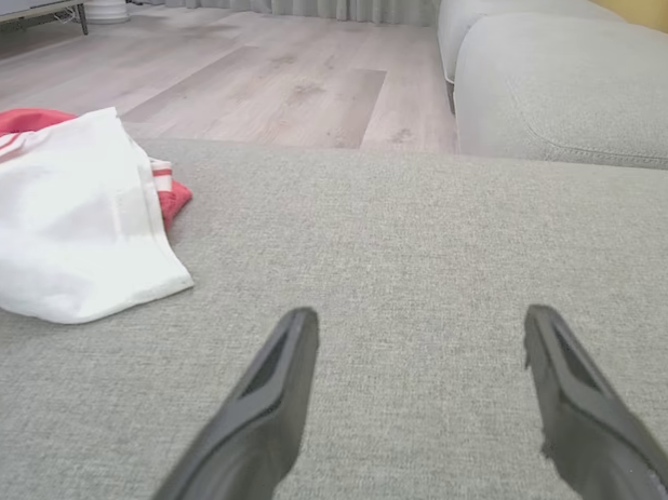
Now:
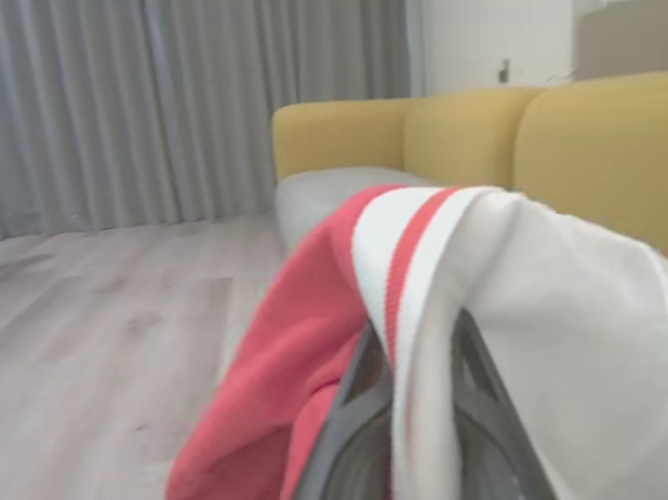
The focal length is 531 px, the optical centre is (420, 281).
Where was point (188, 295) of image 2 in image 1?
[346, 77]
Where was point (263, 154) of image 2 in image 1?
out of view
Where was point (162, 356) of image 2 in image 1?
[319, 115]
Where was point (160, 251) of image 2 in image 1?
[327, 39]
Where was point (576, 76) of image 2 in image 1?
out of view
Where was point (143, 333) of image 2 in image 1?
[306, 96]
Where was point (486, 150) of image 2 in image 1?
out of view
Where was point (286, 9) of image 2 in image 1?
out of view
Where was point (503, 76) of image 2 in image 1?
out of view
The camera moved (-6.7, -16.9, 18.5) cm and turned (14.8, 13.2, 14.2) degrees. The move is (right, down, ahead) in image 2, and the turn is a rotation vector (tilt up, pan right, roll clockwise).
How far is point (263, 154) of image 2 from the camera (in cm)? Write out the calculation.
Same point in image 1: out of view, so can't triangulate
Estimated depth ≈ 336.2 cm
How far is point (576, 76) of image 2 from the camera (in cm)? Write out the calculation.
Same point in image 1: out of view, so can't triangulate
Estimated depth ≈ 174.0 cm
